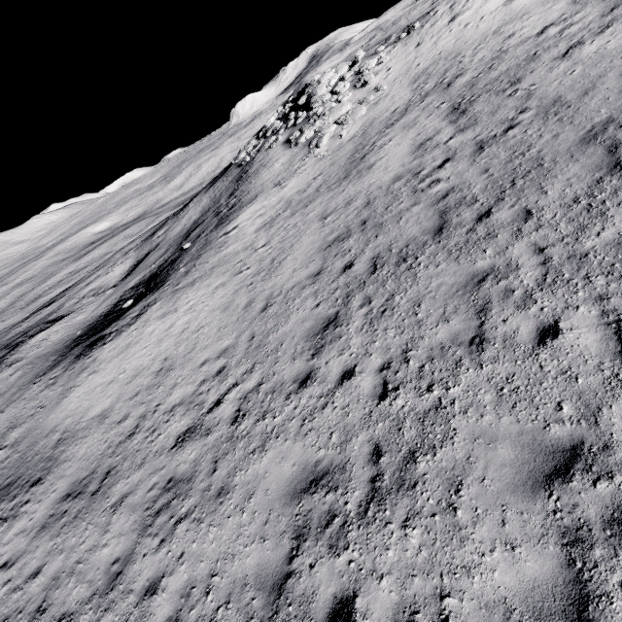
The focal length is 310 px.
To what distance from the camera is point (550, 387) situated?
5.31 metres

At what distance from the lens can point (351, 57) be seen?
2939cm

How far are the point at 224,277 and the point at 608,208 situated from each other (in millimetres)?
13042

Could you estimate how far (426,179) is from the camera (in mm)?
11305

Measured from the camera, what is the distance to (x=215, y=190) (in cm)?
2895

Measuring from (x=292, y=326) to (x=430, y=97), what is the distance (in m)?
13.6

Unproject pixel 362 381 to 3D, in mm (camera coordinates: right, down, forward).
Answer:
(1182, 1632, 7203)

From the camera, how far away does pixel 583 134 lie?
871 cm

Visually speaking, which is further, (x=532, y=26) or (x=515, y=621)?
(x=532, y=26)

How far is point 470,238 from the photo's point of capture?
27.5ft

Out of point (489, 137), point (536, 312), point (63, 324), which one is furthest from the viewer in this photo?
point (63, 324)

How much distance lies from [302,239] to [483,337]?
8.56 meters

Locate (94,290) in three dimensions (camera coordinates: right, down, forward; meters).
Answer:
(-20.91, -2.02, 30.08)

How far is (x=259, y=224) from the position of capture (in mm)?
16625

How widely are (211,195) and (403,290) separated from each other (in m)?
25.3

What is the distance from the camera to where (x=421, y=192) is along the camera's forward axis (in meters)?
10.9

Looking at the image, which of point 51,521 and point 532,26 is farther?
point 532,26

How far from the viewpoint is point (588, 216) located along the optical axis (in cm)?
704

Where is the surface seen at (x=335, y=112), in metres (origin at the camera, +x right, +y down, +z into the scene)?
(1.55, -12.41, 19.42)

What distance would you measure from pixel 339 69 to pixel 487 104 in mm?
14563

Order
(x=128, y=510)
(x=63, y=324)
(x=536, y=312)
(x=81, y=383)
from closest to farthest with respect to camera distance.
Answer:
1. (x=536, y=312)
2. (x=128, y=510)
3. (x=81, y=383)
4. (x=63, y=324)

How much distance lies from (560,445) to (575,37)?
51.7ft

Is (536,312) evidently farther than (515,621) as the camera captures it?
Yes
